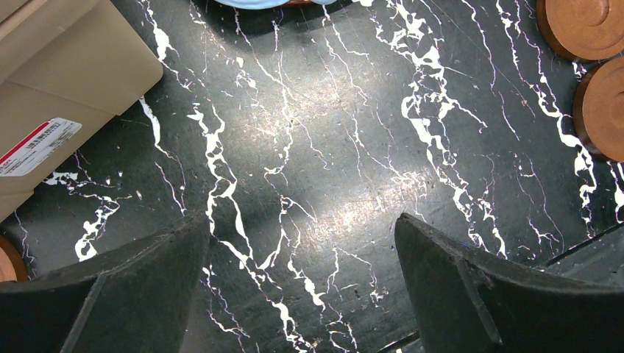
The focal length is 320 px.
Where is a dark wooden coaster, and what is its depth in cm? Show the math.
Location: (599, 98)
Edges: (598, 67), (598, 155)
Apparent size = 155 - 67 = 88 px
Actual size ~ 9.0 cm
Distance from the camera = focal length * actual size / apparent size = 320 * 9.0 / 88 = 32.7 cm
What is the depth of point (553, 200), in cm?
32.8
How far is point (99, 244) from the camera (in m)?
0.28
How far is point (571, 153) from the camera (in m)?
0.33
